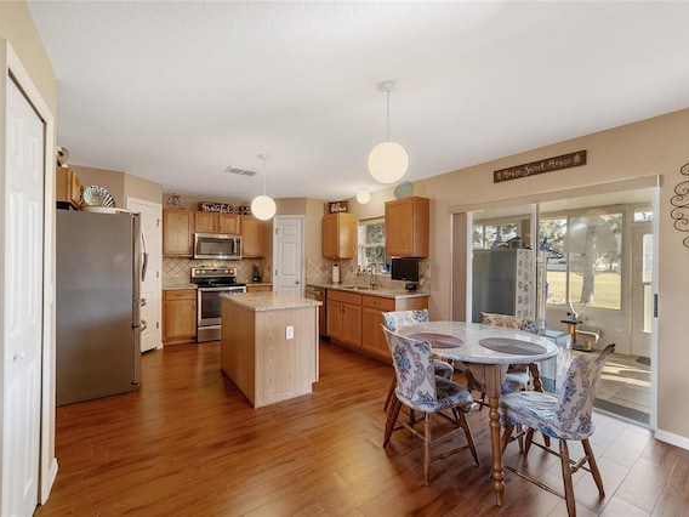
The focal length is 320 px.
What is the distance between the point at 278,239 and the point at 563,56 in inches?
194

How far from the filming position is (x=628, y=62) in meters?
1.86

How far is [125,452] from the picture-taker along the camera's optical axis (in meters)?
2.21

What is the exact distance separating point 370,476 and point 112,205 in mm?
3546

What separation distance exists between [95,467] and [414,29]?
10.5 feet

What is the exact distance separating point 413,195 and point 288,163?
5.85 ft

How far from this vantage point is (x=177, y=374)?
3.72 metres

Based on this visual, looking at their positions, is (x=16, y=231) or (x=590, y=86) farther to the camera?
(x=590, y=86)

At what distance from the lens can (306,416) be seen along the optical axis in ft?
9.04

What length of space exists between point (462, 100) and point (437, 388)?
2.05m

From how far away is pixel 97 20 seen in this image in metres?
1.56

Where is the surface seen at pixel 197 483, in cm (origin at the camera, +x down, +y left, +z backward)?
(135, 89, -191)

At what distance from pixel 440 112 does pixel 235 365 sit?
10.2 feet

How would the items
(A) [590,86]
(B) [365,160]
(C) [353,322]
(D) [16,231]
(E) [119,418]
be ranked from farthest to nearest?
(C) [353,322], (B) [365,160], (E) [119,418], (A) [590,86], (D) [16,231]

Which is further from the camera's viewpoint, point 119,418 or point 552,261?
point 552,261

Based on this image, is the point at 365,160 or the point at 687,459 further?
the point at 365,160

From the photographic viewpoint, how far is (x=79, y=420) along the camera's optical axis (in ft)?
8.64

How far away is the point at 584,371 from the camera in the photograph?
1669mm

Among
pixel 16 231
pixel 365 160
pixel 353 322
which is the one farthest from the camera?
pixel 353 322

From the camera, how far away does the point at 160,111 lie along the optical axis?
2524 mm

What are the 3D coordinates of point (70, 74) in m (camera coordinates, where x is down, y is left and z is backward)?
(-1.18, 1.75, -2.03)

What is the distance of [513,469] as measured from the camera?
1.92m

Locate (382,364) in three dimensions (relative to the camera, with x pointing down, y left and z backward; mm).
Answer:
(1403, -502, -4217)
